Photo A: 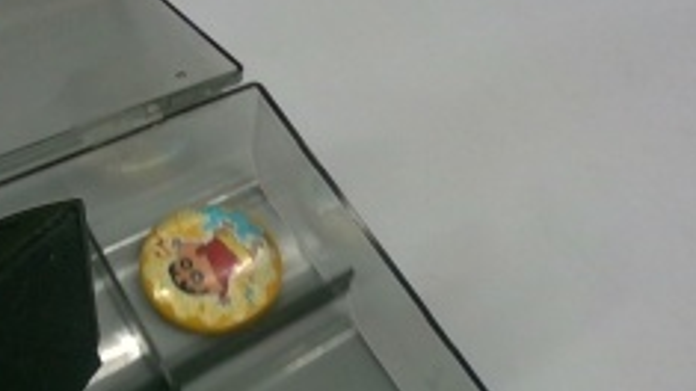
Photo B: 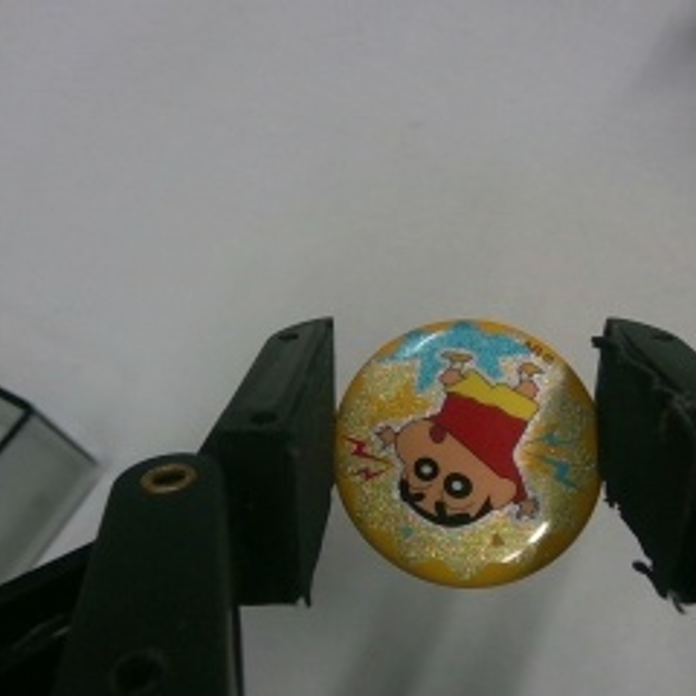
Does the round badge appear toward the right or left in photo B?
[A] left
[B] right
[B] right
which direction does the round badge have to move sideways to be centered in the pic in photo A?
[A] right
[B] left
[A] right
